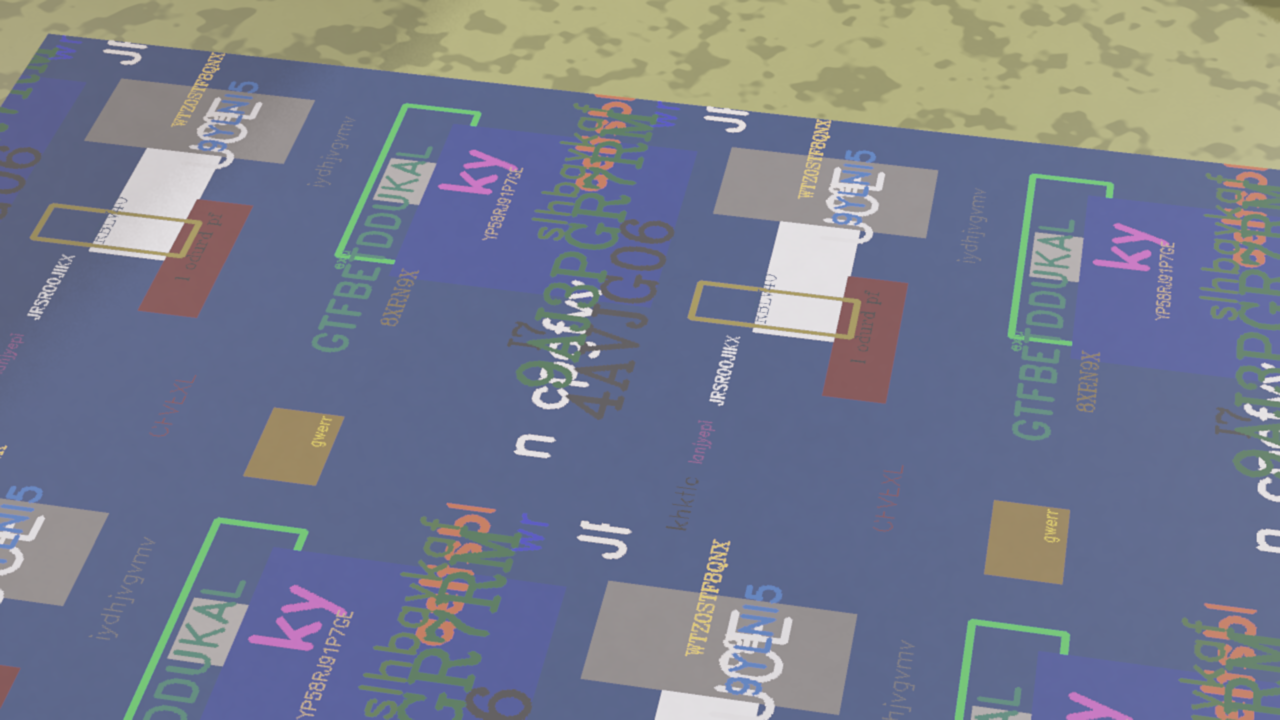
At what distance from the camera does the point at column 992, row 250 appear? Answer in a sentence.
The camera is separated from the point at column 992, row 250 by 37.7 cm.

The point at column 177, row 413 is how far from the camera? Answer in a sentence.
The point at column 177, row 413 lies at roughly 35.0 cm from the camera.

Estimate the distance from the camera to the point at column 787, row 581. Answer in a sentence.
The z-distance from the camera to the point at column 787, row 581 is 32.7 cm.

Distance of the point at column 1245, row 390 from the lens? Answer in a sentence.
The photo places the point at column 1245, row 390 at a depth of 35.5 cm.

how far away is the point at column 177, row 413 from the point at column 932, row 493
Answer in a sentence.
A string stretched from the point at column 932, row 493 to the point at column 177, row 413 would measure 9.4 cm.

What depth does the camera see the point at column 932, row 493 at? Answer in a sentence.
Judging by eye, the point at column 932, row 493 is 33.9 cm from the camera.

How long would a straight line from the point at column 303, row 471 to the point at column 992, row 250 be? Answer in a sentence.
Taking depth into account, the point at column 303, row 471 and the point at column 992, row 250 are 10.0 cm apart.

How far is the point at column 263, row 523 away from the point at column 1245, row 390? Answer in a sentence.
As the crow flies, the point at column 263, row 523 to the point at column 1245, row 390 is 12.4 cm.

